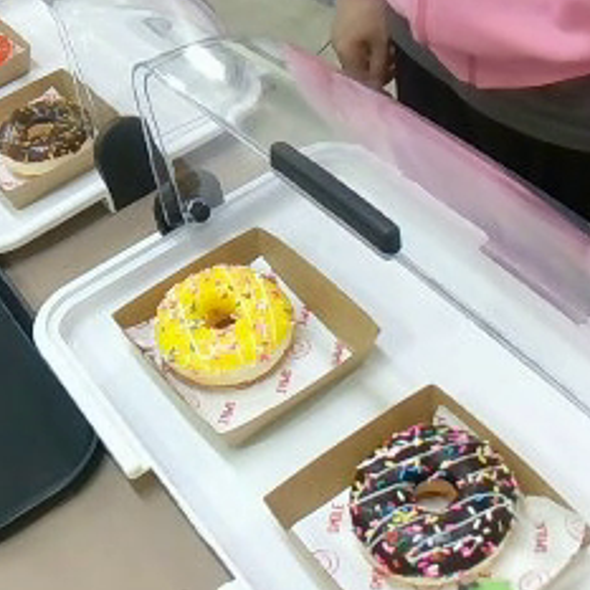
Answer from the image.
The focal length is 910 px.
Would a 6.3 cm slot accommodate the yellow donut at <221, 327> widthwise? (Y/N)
N
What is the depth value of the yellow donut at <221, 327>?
It's about 61.6 cm away.
